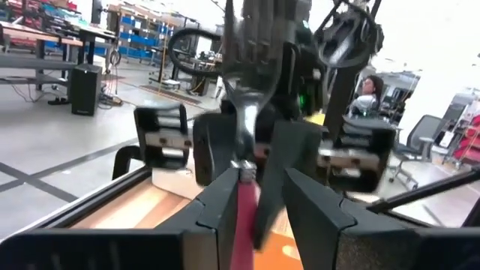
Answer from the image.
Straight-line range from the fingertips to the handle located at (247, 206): 1.7 cm.
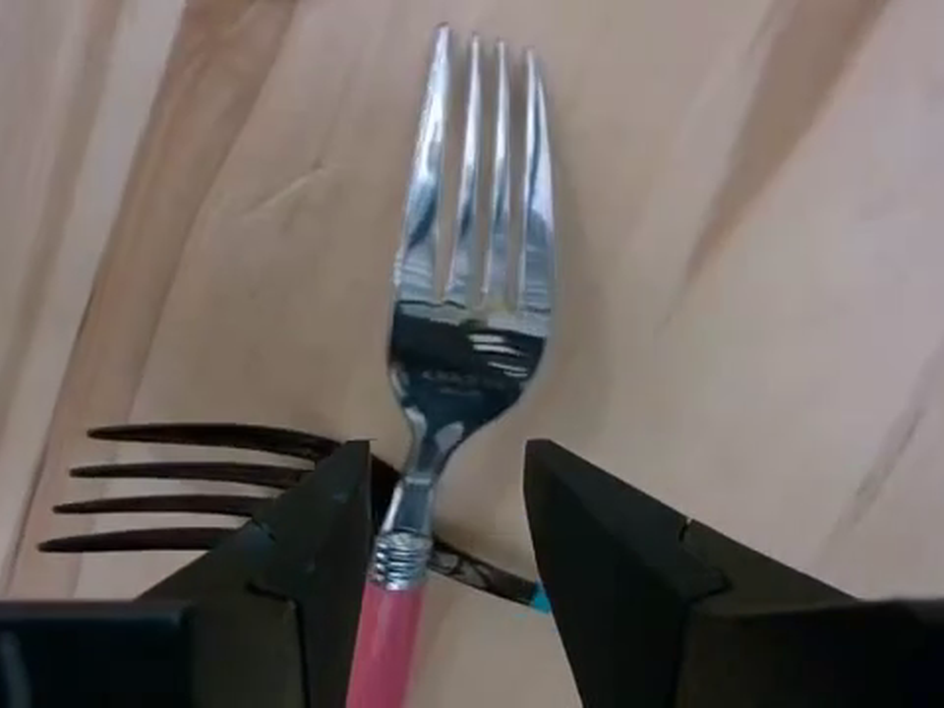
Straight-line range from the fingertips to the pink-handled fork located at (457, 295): 3.0 cm.
